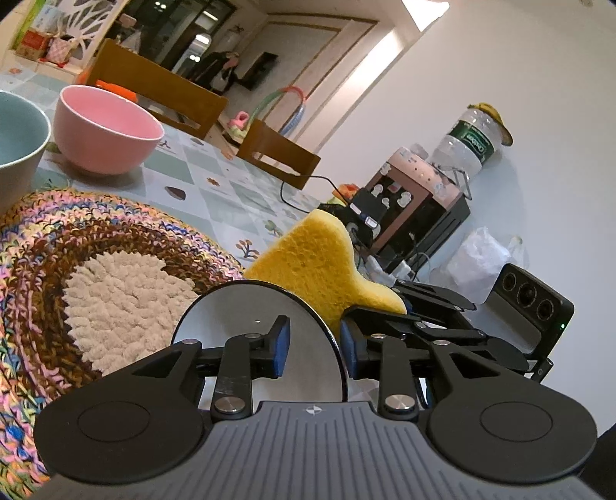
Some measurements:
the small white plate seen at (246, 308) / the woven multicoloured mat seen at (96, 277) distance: 4.9in
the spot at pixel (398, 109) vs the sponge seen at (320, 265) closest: the sponge seen at (320, 265)
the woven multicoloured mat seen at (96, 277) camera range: 6.8in
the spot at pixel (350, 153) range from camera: 52.2in
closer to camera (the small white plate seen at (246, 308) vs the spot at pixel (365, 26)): the small white plate seen at (246, 308)
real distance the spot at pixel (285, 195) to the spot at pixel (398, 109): 31.1in
